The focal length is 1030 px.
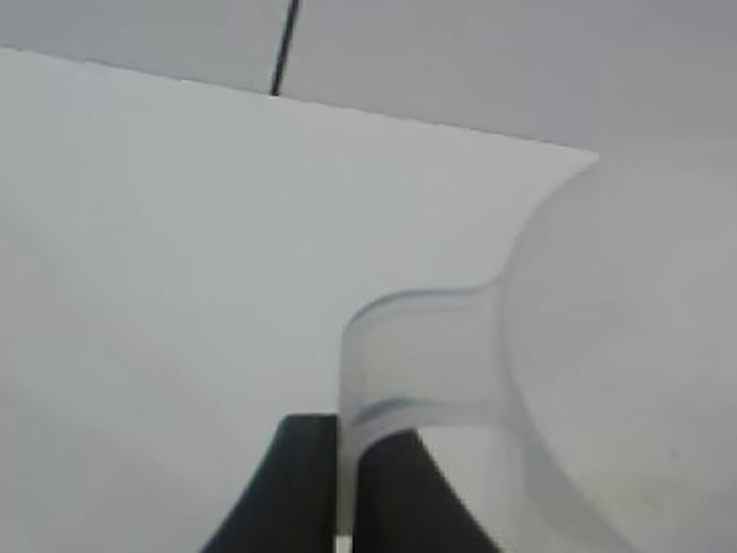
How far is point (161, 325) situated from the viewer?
0.34 m

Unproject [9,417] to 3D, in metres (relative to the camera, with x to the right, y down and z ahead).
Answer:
(-0.103, 0.041, 0.301)

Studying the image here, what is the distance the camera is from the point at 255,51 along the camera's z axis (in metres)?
0.43

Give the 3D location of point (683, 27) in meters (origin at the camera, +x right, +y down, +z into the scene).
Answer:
(0.126, -0.099, 0.413)

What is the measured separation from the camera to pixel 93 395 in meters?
0.31

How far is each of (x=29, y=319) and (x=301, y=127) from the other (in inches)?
5.79

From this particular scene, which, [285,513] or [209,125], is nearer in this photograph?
[285,513]

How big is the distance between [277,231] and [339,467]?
0.915 ft

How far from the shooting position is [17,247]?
34.5 centimetres

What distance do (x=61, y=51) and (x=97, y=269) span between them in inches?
4.84

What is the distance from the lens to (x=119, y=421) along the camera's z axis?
12.14 inches

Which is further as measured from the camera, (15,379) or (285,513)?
(15,379)

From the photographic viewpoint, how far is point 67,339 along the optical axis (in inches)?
12.75

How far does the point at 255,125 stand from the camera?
0.42 metres

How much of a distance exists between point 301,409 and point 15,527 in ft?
0.30

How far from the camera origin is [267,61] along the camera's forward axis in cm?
43.1

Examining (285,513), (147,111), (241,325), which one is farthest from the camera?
(147,111)

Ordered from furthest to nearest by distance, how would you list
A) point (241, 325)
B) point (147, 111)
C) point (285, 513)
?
1. point (147, 111)
2. point (241, 325)
3. point (285, 513)

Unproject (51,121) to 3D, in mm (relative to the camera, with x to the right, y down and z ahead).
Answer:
(-120, -59, 391)

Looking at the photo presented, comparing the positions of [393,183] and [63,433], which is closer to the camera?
[63,433]

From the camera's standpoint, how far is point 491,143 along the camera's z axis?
44.6 centimetres

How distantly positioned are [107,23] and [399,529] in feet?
1.19

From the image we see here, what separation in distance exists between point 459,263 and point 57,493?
170 mm
